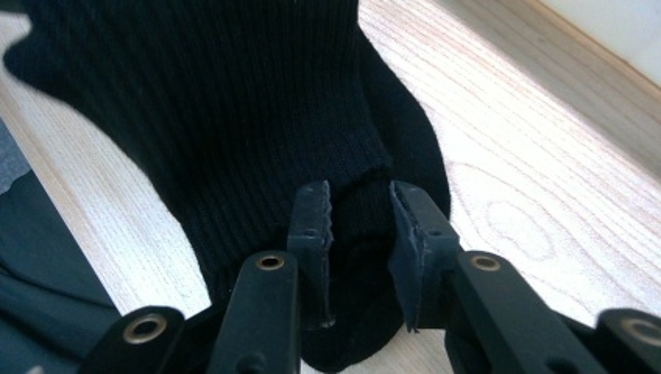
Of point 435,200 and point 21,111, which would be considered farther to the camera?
point 21,111

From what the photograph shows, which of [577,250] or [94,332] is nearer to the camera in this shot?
[577,250]

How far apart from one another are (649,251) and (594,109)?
50 millimetres

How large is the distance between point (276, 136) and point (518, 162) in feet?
0.28

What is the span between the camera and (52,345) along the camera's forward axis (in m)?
0.20

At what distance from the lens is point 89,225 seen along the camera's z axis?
0.466 ft

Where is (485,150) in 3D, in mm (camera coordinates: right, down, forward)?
(56, -13, 121)

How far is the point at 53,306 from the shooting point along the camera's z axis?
197mm

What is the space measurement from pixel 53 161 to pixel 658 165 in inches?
9.32

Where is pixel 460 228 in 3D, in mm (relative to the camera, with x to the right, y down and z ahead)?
(45, 14, 117)

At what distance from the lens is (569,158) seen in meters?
0.12

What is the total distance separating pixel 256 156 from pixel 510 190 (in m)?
0.09

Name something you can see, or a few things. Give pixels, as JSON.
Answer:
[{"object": "sock", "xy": [234, 102]}]

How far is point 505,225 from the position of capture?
4.54 inches

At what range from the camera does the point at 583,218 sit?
112 mm

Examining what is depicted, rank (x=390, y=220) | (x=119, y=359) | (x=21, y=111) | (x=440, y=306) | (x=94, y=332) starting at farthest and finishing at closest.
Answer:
(x=94, y=332) > (x=21, y=111) > (x=390, y=220) > (x=440, y=306) > (x=119, y=359)

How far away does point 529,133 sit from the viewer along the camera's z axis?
120 mm

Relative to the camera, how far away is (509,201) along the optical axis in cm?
11.7
